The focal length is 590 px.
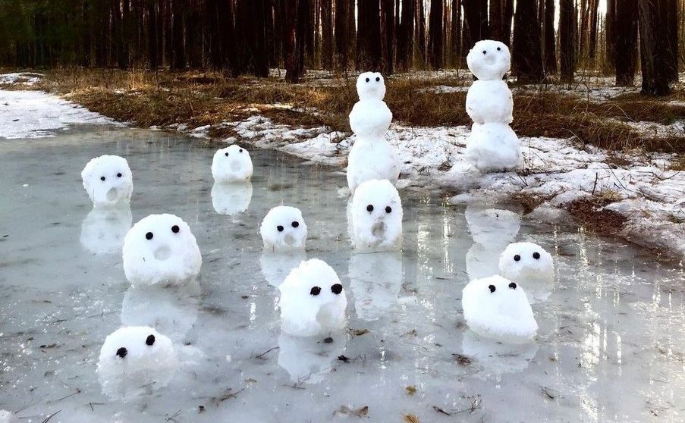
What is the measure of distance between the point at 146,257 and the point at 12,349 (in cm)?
80

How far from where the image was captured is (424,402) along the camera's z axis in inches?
85.9

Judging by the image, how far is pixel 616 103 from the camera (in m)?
8.63

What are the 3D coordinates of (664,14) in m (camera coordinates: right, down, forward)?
(4.88, -2.98, 8.99)

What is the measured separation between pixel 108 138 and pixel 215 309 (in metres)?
6.73

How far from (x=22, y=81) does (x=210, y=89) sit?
38.3 feet

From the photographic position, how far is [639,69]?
17.7m

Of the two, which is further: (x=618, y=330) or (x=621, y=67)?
(x=621, y=67)

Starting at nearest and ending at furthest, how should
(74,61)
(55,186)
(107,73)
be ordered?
1. (55,186)
2. (107,73)
3. (74,61)

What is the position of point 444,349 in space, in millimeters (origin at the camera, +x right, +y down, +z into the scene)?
(444, 605, 2592)

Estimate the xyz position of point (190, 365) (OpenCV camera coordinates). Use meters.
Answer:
(-0.63, 0.64, 2.45)

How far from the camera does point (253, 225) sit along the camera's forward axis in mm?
4578

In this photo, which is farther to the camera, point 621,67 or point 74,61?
point 74,61

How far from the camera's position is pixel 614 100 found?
946 cm

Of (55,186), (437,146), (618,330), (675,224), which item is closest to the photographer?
(618,330)

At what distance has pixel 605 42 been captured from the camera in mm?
16062

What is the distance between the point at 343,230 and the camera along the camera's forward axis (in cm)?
445

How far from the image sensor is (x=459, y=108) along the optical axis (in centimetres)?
908

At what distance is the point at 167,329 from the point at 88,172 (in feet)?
8.58

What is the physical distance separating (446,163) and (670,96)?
4.90 metres

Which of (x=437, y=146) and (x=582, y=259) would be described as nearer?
(x=582, y=259)

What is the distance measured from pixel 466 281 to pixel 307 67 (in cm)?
2248

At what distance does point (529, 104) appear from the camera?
9.14 metres
